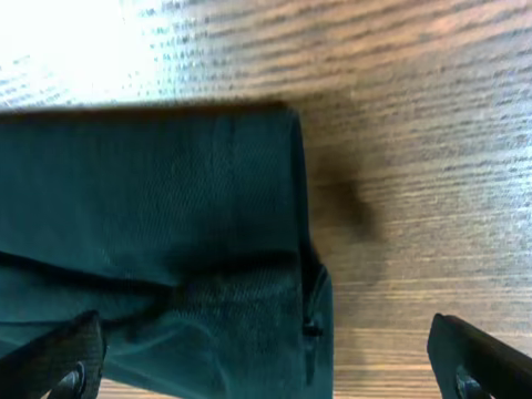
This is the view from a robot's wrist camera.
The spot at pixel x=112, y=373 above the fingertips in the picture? no
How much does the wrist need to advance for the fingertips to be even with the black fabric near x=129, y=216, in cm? around 2.3 centimetres
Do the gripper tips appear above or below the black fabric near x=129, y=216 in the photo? below
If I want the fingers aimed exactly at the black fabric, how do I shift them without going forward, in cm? left by 4.4 centimetres, up by 2.1 centimetres
